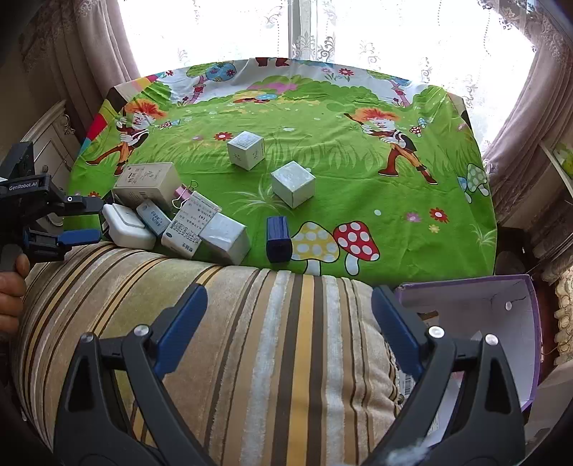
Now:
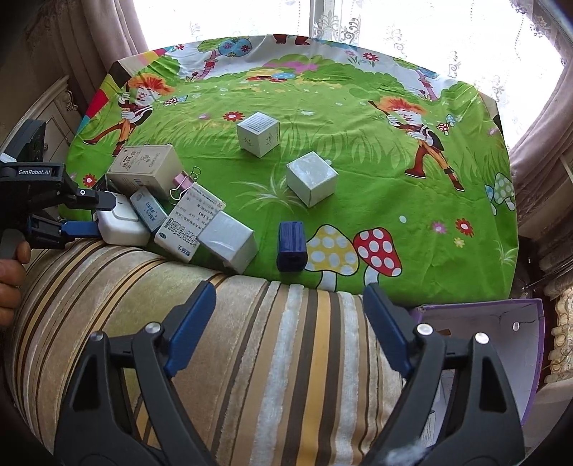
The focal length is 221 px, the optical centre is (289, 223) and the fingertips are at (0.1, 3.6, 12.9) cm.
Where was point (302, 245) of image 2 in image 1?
[285, 234]
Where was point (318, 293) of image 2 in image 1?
[303, 276]
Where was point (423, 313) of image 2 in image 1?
[403, 291]
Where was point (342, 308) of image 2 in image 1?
[324, 285]
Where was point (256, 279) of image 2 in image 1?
[248, 268]
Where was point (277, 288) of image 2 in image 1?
[267, 272]
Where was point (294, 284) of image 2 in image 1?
[282, 270]
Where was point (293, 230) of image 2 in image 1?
[279, 222]
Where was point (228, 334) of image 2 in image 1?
[221, 317]
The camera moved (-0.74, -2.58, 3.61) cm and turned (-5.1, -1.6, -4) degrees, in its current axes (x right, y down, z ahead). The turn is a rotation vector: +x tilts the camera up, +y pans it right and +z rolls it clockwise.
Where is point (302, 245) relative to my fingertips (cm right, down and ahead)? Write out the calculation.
In image 1: (285, 234)
Lens distortion: small
With the camera's turn undone = (285, 234) rotated by (5.1, 1.6, 4) degrees = (291, 214)
Parallax in y = 214 − 245 = -31 px
Pixels from centre = 214 − 223 = -9 px
Depth = (focal length × move down − pixels from centre × move ahead) ÷ parallax = (221 × (-2.58) − (-9) × 3.61) ÷ (-31) = (-570.18 − (-32.49)) ÷ (-31) = -537.69 ÷ (-31) = 17.3 cm
Right of the camera = (x − centre x) × depth ÷ focal length = (302 − 289) × 17.3 ÷ 221 = 1.0 cm
Down from the camera = (y − centre y) × depth ÷ focal length = (245 − 223) × 17.3 ÷ 221 = 1.7 cm
From the fingertips = (right, down, depth) − fingertips = (1.0, 1.7, 17.3) − (0.1, 3.6, 12.9) = (0.9, -1.9, 4.4) cm
Would the fingertips close on that exact spot? no
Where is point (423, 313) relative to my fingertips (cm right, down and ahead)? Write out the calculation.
In image 1: (403, 291)
Lens distortion: too large to triangulate
Depth ≈ 17.8 cm
Right of the camera ≈ 13.4 cm
Down from the camera ≈ 9.1 cm
From the fingertips = (right, down, depth) − fingertips = (13.4, 9.1, 17.8) − (0.1, 3.6, 12.9) = (13.3, 5.5, 4.9) cm
Would the fingertips close on that exact spot? no
